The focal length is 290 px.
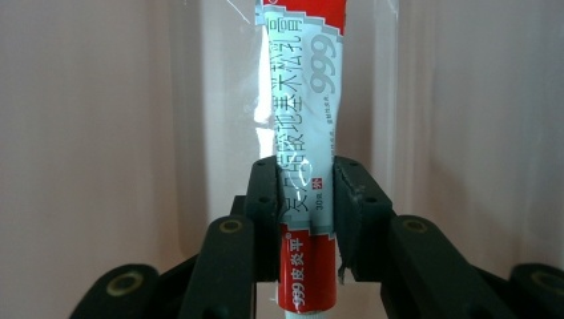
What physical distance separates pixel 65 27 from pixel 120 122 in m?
0.050

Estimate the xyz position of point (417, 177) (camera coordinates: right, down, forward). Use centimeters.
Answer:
(8.2, 1.1, 17.4)

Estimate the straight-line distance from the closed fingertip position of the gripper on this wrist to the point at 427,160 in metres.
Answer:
0.097

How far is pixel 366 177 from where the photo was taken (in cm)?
8.1

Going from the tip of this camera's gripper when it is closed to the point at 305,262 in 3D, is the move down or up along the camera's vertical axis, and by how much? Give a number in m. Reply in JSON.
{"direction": "down", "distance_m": 0.023}

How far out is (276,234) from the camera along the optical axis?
0.238 feet

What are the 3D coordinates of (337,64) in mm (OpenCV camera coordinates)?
(18, -30, 91)

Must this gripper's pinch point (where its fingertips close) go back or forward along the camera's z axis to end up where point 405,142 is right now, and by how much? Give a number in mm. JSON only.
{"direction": "forward", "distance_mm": 59}

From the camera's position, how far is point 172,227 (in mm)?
199

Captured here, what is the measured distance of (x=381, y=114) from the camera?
174 mm

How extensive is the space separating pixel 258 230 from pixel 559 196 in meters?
0.184

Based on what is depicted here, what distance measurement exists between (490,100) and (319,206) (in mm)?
139

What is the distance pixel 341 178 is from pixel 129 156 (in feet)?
0.434

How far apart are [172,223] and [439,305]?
0.608 ft

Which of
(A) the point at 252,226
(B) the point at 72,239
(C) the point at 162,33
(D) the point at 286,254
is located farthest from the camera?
(C) the point at 162,33

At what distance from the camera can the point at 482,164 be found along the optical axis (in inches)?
6.53

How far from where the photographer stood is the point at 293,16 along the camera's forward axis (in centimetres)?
8.7

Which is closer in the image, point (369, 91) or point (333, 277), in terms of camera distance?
point (333, 277)

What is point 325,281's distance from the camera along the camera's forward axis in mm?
88

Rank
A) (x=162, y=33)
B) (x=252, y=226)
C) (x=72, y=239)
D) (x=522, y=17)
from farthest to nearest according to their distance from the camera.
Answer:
(x=162, y=33) → (x=522, y=17) → (x=72, y=239) → (x=252, y=226)

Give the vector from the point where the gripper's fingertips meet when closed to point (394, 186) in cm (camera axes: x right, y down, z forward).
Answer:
(5.9, 0.9, 6.3)

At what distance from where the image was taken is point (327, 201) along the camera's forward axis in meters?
0.087

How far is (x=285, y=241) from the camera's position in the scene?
86 millimetres

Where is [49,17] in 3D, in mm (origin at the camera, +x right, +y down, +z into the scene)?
(-96, -59, 119)

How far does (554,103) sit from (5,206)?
10.18 inches

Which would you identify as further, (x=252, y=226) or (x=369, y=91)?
(x=369, y=91)

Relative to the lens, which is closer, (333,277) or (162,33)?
(333,277)
